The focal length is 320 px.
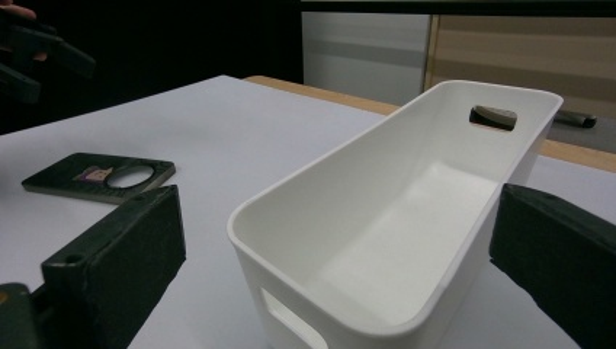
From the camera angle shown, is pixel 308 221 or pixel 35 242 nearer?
pixel 308 221

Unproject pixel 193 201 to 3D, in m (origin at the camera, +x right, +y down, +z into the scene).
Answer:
(-0.117, 0.028, 0.327)

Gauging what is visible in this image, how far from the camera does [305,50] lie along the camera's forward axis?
183.3cm

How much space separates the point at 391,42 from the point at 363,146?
4.780 ft

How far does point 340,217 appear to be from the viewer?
0.236 meters

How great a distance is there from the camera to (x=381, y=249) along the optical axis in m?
0.253

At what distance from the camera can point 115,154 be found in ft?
1.416

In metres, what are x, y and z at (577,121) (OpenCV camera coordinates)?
(1.456, -0.284, 1.688)

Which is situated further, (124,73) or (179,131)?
(124,73)

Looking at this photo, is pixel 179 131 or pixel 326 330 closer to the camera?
pixel 326 330

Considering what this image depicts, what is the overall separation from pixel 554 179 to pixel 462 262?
0.275 metres

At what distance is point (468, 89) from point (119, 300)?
0.322 m

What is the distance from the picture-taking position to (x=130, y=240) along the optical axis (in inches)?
2.59

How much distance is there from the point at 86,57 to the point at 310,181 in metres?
0.352

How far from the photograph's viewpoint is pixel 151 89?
1173 millimetres

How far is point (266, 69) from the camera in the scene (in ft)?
5.170

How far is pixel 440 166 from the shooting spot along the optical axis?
1.115ft
